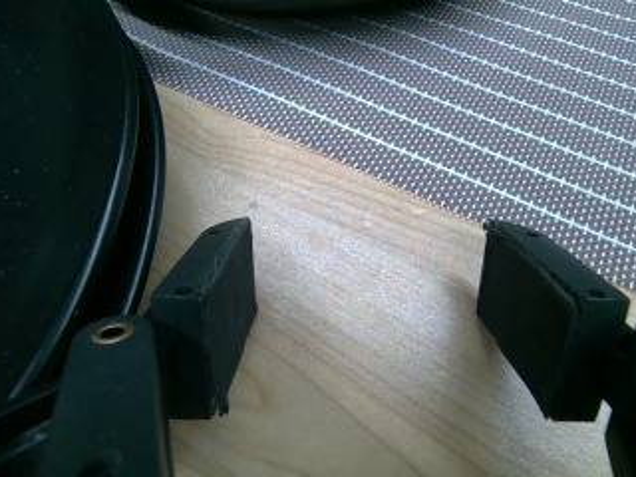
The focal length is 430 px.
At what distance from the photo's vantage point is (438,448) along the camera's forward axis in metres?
0.091

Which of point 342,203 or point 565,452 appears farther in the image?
point 342,203

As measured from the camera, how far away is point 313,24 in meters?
0.161

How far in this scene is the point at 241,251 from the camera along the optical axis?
0.288 ft

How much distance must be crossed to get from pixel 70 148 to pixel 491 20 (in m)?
0.150

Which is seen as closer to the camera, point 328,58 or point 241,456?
point 241,456

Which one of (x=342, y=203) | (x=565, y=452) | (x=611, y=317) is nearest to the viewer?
(x=611, y=317)

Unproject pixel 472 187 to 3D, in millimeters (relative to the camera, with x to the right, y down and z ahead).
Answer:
(45, -15, 123)

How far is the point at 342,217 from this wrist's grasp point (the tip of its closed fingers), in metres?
0.017

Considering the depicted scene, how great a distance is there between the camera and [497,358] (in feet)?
0.327

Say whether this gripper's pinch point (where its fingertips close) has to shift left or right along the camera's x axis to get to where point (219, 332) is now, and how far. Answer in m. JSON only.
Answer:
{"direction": "left", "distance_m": 0.029}

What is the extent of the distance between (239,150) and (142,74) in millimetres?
36

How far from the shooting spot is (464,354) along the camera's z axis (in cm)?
10.0

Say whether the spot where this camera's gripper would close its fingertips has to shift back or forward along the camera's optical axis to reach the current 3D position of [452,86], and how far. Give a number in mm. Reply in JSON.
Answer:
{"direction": "forward", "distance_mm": 32}

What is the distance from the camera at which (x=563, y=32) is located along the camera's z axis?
157 mm

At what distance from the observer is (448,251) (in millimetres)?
114

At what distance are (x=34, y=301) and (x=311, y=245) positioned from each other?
6.2 centimetres

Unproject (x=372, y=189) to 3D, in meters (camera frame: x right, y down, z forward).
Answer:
(0.016, -0.014, 0.124)

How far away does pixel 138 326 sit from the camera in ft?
0.213

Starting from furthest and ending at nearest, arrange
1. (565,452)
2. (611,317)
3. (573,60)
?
1. (573,60)
2. (565,452)
3. (611,317)

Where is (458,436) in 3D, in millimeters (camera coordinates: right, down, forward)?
(30, 43, 92)

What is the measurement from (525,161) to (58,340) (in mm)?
125

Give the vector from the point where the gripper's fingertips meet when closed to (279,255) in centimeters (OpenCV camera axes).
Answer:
(-2.3, -0.4, 0.2)

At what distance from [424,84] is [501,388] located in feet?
0.324

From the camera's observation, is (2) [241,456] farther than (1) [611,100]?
No

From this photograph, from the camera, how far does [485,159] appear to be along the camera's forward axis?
12.8 cm

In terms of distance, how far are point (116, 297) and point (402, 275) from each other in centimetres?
6.6
